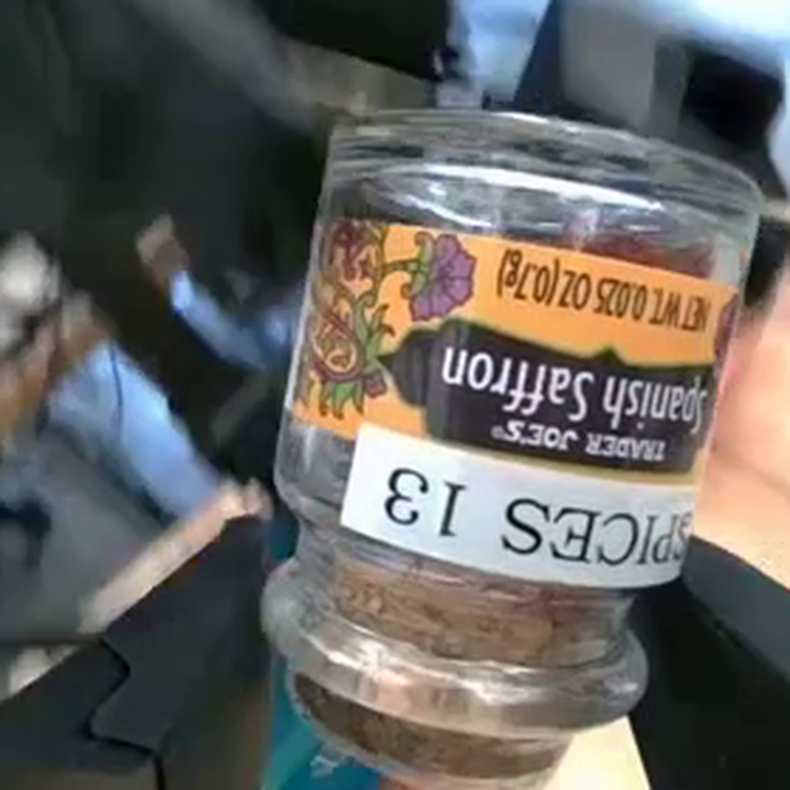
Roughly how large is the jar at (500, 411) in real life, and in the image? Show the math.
Physical size ≈ 5.9 cm
Endpoints: (429, 786), (556, 121)
Size in the image = √((556 − 429)² + (786 − 121)²) = 677 px
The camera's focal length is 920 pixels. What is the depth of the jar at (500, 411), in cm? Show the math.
Distance from the camera = focal length × physical size / size in the image = 920 × 5.9 / 677 = 8.0 cm
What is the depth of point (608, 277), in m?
0.08
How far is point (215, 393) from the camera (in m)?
0.63
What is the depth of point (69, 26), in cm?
11.6
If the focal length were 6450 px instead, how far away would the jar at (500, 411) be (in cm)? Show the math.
Distance from the camera = focal length × physical size / size in the image = 6450 × 5.9 / 677 = 56.2 cm
